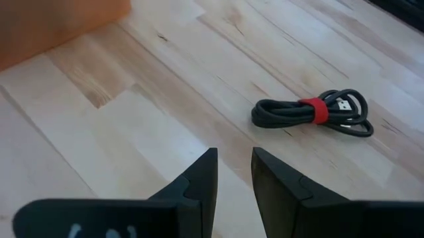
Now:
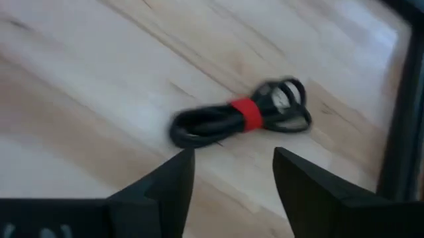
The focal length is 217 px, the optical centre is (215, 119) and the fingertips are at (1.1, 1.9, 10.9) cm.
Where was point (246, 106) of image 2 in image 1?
[316, 101]
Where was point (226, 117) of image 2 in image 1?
[298, 107]
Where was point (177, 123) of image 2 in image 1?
[258, 105]
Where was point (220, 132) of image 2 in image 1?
[294, 115]
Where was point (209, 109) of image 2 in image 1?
[283, 102]
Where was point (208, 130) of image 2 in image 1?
[284, 112]
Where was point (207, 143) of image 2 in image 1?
[280, 125]
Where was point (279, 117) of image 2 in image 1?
[343, 119]
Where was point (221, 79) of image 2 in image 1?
[292, 88]
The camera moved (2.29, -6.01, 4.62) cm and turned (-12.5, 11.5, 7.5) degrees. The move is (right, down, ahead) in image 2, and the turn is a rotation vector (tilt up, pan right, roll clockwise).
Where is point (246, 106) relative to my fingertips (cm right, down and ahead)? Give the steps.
Match in image 1: (316, 101)
Lens distortion: small
Without the rotation = (316, 101) rotated by (12.5, -11.5, -7.5) degrees = (264, 44)
Parallax in y = 44 - 106 = -62 px
Pixels from centre = 44 - 119 = -75 px
Depth = (focal length · move down - pixels from centre · move ahead) / parallax = (217 · (-6.01) - (-75) · 4.62) / (-62) = (-1304.17 - (-346.5)) / (-62) = -957.67 / (-62) = 15.4 cm
Right of the camera = (x - centre x) · depth / focal length = (246 - 215) · 15.4 / 217 = 2.2 cm
Down from the camera = (y - centre y) · depth / focal length = (106 - 119) · 15.4 / 217 = -0.9 cm
From the fingertips = (right, down, depth) - fingertips = (2.2, -0.9, 15.4) - (1.1, 1.9, 10.9) = (1.1, -2.8, 4.5) cm
Between the fingers? no
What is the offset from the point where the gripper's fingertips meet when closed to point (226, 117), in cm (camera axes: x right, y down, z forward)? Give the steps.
Match in image 1: (298, 107)
Lens distortion: small
Without the rotation = (298, 107) rotated by (12.5, -11.5, -7.5) degrees = (248, 52)
Parallax in y = 52 - 117 = -65 px
Pixels from centre = 52 - 119 = -67 px
Depth = (focal length · move down - pixels from centre · move ahead) / parallax = (217 · (-6.01) - (-67) · 4.62) / (-65) = (-1304.17 - (-309.54)) / (-65) = -994.63 / (-65) = 15.3 cm
Right of the camera = (x - centre x) · depth / focal length = (226 - 215) · 15.3 / 217 = 0.8 cm
Down from the camera = (y - centre y) · depth / focal length = (117 - 119) · 15.3 / 217 = -0.1 cm
From the fingertips = (right, down, depth) - fingertips = (0.8, -0.1, 15.3) - (1.1, 1.9, 10.9) = (-0.3, -2.0, 4.4) cm
Between the fingers? no
